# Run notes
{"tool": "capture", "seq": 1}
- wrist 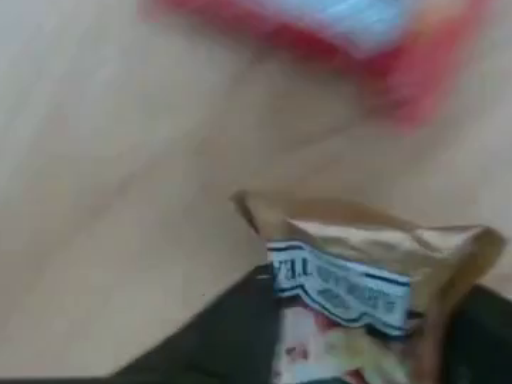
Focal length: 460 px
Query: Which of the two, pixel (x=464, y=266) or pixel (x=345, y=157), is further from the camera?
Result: pixel (x=345, y=157)
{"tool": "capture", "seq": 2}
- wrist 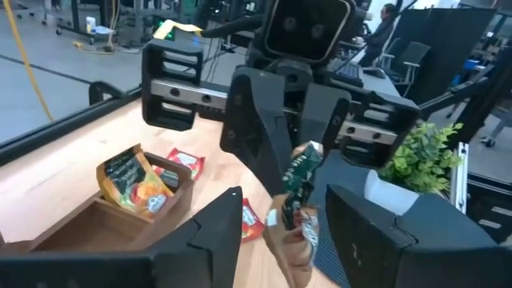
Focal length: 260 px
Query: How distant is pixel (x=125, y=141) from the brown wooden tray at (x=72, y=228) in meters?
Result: I get 0.213 m.
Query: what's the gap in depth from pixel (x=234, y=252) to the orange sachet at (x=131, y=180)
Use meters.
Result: Around 0.210 m deeper.
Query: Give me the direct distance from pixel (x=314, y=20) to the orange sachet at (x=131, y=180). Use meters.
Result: That's roughly 0.254 m.
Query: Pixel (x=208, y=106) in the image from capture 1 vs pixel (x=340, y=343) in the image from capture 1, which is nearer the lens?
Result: It's pixel (x=340, y=343) in the image from capture 1.
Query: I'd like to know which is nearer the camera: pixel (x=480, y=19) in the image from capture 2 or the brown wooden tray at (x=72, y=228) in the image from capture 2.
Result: the brown wooden tray at (x=72, y=228) in the image from capture 2
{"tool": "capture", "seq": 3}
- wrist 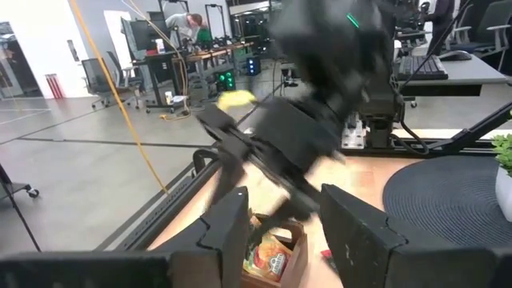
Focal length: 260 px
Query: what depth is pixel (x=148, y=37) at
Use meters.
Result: 4.013 m from the camera.
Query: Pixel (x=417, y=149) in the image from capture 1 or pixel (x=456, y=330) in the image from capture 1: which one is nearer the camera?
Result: Pixel (x=456, y=330) in the image from capture 1 is nearer.
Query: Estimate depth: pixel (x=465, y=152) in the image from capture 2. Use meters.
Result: 0.553 m.
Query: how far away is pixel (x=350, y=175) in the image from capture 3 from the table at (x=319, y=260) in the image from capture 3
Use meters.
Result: Somewhere around 0.231 m.
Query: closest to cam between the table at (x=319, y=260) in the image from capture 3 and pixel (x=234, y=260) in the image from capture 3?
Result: Pixel (x=234, y=260) in the image from capture 3 is nearer the lens.
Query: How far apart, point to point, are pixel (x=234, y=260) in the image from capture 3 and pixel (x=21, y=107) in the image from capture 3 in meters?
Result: Close to 7.205 m.
